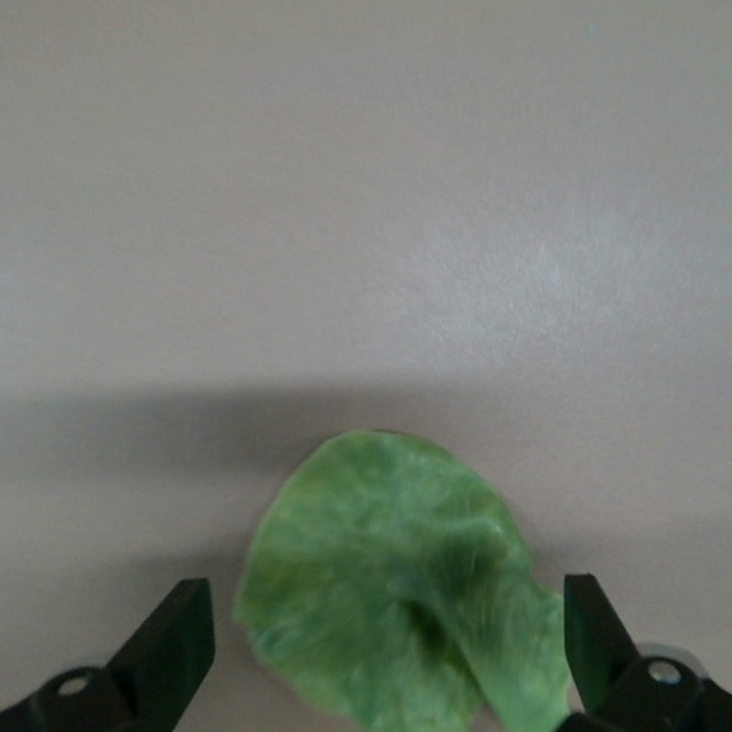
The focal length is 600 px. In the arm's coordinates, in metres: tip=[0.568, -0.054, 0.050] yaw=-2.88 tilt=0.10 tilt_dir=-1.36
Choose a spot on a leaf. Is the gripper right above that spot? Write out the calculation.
Leaf: pixel (403, 612)
Where the gripper would land: (396, 535)
Error right in the image ~ 0.001 m
Error up in the image ~ -0.029 m
Image right, in the arm's axes = (cos(yaw), sin(yaw)) = (cos(-2.88), sin(-2.88)) = (-0.966, -0.259)
Image up, in the arm's axes = (-sin(yaw), cos(yaw)) = (0.259, -0.966)
Move = error right * image right + error up * image up = 0.001 * (-0.966, -0.259) + (-0.029) * (0.259, -0.966) = (-0.008, 0.028) m
Target = tip + move = (0.568, -0.054) + (-0.008, 0.028) = (0.560, -0.026) m
Distance to move = sqrt((-0.008)**2 + 0.028**2) = 0.029 m
Lined up (within 0.02 m)? 0.029 >= 0.02, so no
